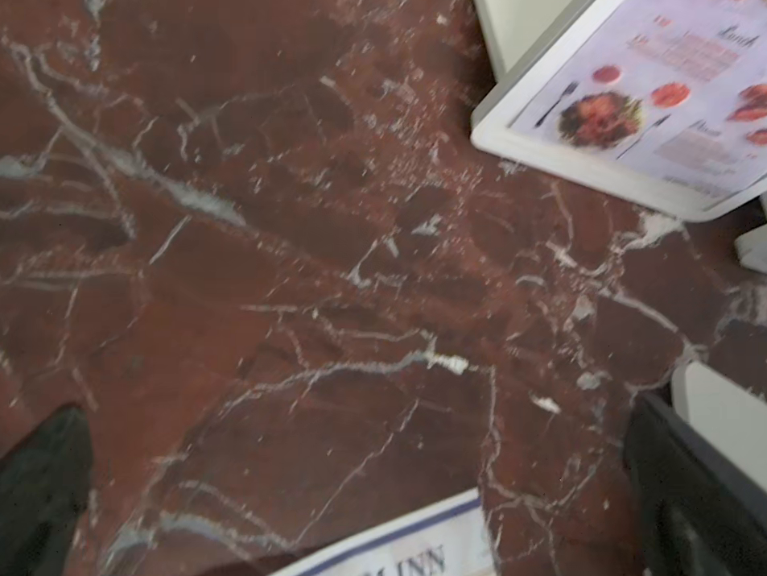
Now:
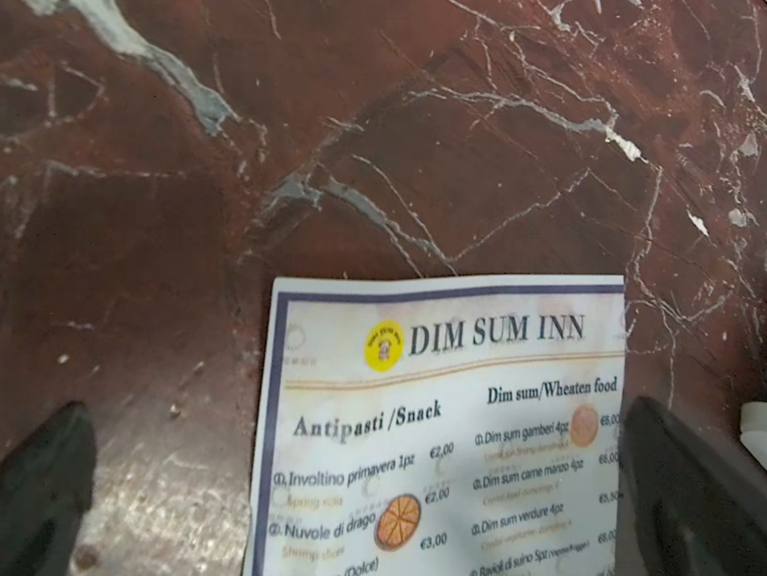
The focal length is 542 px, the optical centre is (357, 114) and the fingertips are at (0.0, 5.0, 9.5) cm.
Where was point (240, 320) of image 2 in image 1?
out of view
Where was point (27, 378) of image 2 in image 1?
out of view
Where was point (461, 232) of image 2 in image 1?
[298, 513]
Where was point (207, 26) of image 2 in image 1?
[30, 426]
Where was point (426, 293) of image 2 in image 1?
out of view
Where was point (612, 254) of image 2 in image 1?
[460, 471]
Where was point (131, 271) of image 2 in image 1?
out of view
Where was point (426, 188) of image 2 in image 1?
[255, 485]
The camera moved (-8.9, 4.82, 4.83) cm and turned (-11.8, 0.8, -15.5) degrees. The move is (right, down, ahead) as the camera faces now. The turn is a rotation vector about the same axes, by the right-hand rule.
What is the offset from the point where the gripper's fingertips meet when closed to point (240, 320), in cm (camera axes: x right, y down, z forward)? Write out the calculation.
Same point in image 1: out of view, so can't triangulate
Estimated depth ≈ 14.3 cm
Right of the camera ≈ -3.1 cm
Down from the camera ≈ 5.1 cm
From the fingertips = (right, down, depth) - fingertips = (-3.1, 5.1, 14.3) - (0.0, 5.0, 9.5) = (-3.1, 0.1, 4.8) cm
Between the fingers? no
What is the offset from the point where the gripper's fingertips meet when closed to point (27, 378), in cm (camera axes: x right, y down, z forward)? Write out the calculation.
Same point in image 1: out of view, so can't triangulate
Estimated depth ≈ 12.2 cm
Right of the camera ≈ -7.5 cm
Down from the camera ≈ 5.6 cm
From the fingertips = (right, down, depth) - fingertips = (-7.5, 5.6, 12.2) - (0.0, 5.0, 9.5) = (-7.5, 0.6, 2.7) cm
Between the fingers? no
